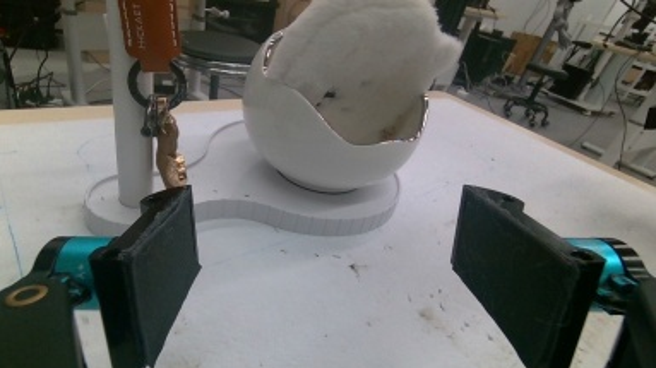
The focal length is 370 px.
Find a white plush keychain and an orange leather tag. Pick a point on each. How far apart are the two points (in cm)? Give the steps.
White plush keychain: pixel (363, 52), depth ≈ 23.2 cm
Orange leather tag: pixel (153, 41), depth ≈ 17.1 cm
Difference in the image plane ≈ 11.1 cm
Depth difference = 23.2 − 17.1 = 6.1 cm
Distance = √(difference in the image plane² + depth difference²) = √(11.1² + 6.1²) = 12.7 cm
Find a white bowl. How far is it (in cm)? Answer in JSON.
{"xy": [331, 166], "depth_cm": 25.0}
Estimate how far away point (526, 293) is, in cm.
7.7
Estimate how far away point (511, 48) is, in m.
3.543
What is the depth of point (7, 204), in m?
0.226
